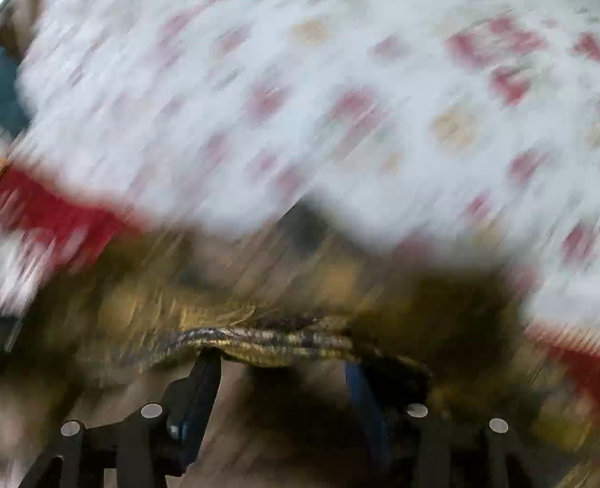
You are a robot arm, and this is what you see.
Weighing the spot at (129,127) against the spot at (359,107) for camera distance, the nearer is the spot at (359,107).
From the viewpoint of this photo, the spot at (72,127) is 29.1 cm away.
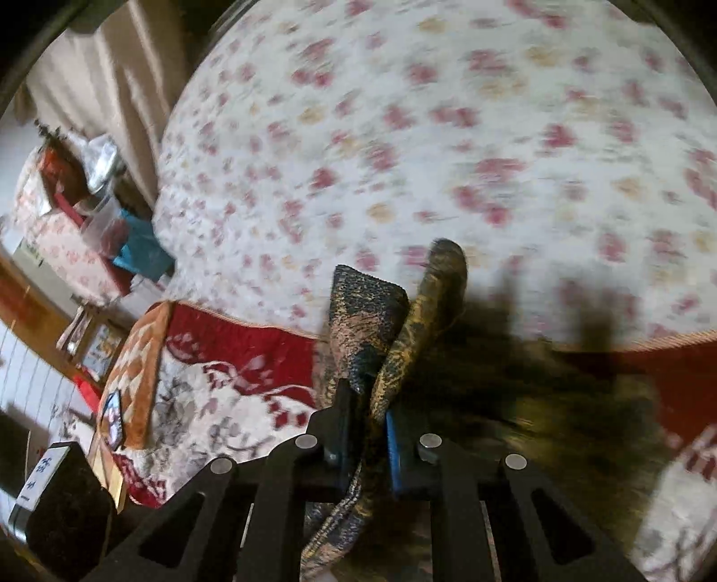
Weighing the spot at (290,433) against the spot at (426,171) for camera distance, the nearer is the spot at (426,171).
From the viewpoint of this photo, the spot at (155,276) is 90.0 cm away.
